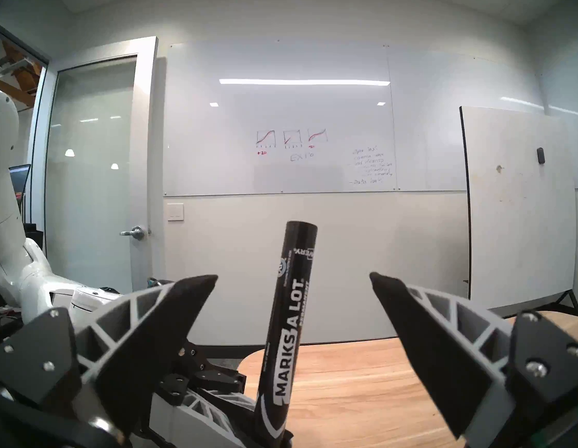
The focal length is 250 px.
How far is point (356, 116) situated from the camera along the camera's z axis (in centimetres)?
183.8

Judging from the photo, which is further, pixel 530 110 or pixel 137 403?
pixel 530 110

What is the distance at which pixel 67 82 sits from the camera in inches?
68.65

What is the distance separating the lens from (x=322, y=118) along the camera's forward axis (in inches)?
72.15

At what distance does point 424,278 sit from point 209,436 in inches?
82.51

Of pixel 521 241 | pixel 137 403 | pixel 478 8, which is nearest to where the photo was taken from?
pixel 137 403

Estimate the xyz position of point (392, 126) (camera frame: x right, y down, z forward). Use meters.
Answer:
(0.802, -0.756, 1.846)

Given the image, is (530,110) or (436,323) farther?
(530,110)

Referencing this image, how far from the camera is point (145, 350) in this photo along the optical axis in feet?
0.224

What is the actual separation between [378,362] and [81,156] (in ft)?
7.862

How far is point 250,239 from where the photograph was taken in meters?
1.843

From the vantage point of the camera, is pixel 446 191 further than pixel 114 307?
Yes

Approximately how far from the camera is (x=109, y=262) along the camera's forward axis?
1807mm

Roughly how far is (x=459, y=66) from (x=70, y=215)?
11.464ft

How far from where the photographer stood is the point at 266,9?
179.8 centimetres

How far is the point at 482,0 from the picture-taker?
1.665m

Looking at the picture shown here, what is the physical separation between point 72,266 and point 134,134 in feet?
3.878

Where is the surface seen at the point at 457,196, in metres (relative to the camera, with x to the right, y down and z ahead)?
(1.350, -0.211, 1.877)

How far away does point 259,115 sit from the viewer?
182.0cm

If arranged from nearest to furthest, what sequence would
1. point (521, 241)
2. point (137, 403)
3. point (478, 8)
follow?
point (137, 403)
point (521, 241)
point (478, 8)

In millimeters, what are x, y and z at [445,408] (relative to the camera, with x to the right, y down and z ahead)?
(47, 56, 64)

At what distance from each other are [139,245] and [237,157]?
948mm

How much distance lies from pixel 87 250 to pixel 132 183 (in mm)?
689
